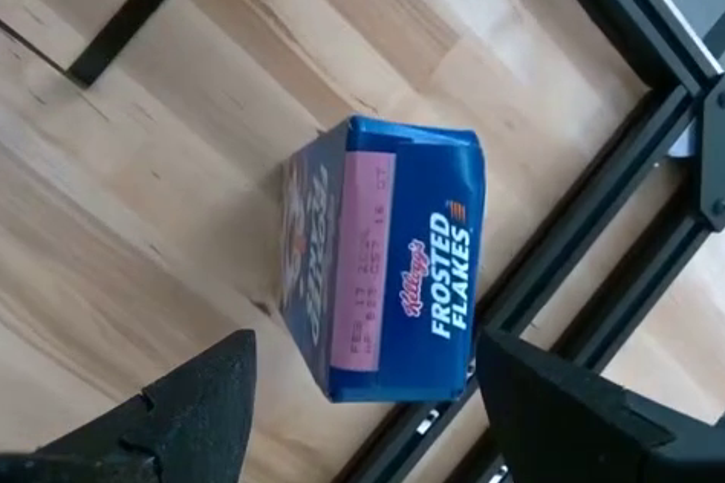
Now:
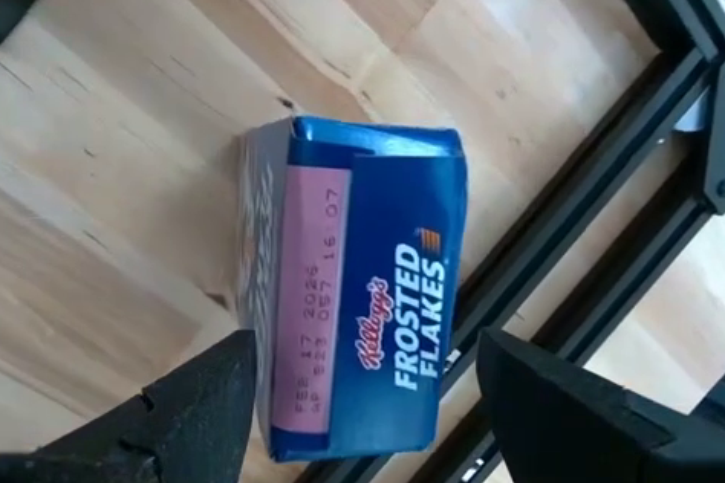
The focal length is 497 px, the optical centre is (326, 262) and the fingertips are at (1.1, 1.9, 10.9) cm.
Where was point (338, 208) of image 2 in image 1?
[386, 183]
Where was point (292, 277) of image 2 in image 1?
[349, 241]
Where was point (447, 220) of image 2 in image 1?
[470, 196]
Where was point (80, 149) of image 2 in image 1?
[148, 171]
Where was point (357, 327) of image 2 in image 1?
[401, 280]
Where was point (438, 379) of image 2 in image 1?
[466, 333]
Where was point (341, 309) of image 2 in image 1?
[388, 265]
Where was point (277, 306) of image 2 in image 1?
[335, 267]
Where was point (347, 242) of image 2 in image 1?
[393, 209]
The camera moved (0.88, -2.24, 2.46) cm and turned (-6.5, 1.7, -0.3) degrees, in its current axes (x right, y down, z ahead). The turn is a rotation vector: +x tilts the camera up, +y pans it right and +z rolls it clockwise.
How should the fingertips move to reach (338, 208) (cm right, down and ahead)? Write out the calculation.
In image 1: (386, 183)
Lens distortion: small
Without the rotation = (386, 183) rotated by (6.5, -1.7, 0.3) degrees = (373, 125)
Disparity in y = 125 − 208 = -83 px
Pixels from centre = 125 − 262 = -137 px
Depth = (focal length × move down − pixels from centre × move ahead) / disparity = (497 × (-2.24) − (-137) × 2.46) / (-83) = (-1113.28 − (-337.02)) / (-83) = -776.26 / (-83) = 9.4 cm
Right of the camera = (x − centre x) × depth / focal length = (338 − 326) × 9.4 / 497 = 0.2 cm
Down from the camera = (y − centre y) × depth / focal length = (208 − 262) × 9.4 / 497 = -1.0 cm
Offset = (right, down, depth) − fingertips = (0.2, -1.0, 9.4) − (1.1, 1.9, 10.9) = (-0.9, -2.9, -1.5) cm
Would closing now pinch that exact spot? no
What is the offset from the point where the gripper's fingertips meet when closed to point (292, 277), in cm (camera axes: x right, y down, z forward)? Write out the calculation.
In image 1: (349, 241)
Lens distortion: small
Without the rotation = (349, 241) rotated by (6.5, -1.7, 0.3) degrees = (335, 184)
Disparity in y = 184 − 277 = -93 px
Pixels from centre = 184 − 262 = -78 px
Depth = (focal length × move down − pixels from centre × move ahead) / disparity = (497 × (-2.24) − (-78) × 2.46) / (-93) = (-1113.28 − (-191.88)) / (-93) = -921.4 / (-93) = 9.9 cm
Right of the camera = (x − centre x) × depth / focal length = (292 − 326) × 9.9 / 497 = -0.7 cm
Down from the camera = (y − centre y) × depth / focal length = (277 − 262) × 9.9 / 497 = 0.3 cm
Offset = (right, down, depth) − fingertips = (-0.7, 0.3, 9.9) − (1.1, 1.9, 10.9) = (-1.8, -1.6, -1.0) cm
Would closing now pinch that exact spot? no
